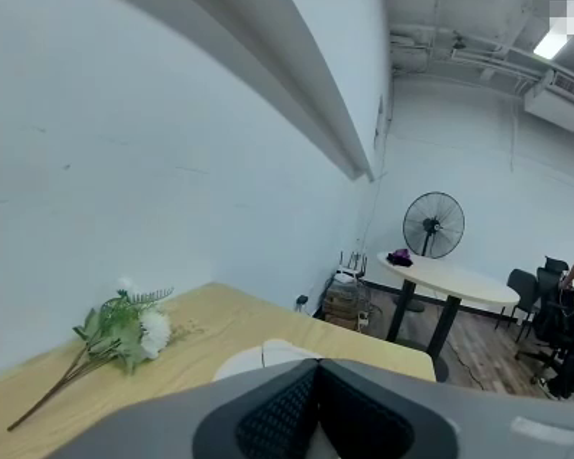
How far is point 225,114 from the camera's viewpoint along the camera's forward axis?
54.5cm

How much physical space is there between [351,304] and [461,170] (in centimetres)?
223.1

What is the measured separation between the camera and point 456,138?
2211 mm

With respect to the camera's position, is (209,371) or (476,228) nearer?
(209,371)

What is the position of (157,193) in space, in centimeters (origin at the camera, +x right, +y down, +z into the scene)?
(-27.0, -7.9, 43.3)

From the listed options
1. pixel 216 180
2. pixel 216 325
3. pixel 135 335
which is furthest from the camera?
pixel 216 180

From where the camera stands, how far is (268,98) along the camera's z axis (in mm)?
679

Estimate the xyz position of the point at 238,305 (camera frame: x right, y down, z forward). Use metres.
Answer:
(-0.125, 0.187, 0.519)

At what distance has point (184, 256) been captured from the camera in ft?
1.721

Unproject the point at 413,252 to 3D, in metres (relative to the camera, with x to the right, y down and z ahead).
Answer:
(1.454, 0.243, 2.218)

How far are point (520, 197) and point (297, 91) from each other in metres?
3.092

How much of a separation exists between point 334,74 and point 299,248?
0.844 meters

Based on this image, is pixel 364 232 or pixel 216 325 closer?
pixel 216 325

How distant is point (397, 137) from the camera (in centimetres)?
252.7

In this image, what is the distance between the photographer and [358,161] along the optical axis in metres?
1.853

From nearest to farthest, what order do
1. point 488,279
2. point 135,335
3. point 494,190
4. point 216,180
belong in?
point 135,335, point 216,180, point 488,279, point 494,190

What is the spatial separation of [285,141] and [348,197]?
4.311 feet

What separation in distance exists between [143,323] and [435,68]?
364.1 centimetres

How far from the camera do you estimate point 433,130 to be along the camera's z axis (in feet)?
7.661

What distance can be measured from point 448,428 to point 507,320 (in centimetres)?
358.9

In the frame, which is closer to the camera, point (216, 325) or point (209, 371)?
point (209, 371)

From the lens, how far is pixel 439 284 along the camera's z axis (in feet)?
2.852

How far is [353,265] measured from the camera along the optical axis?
7.842ft
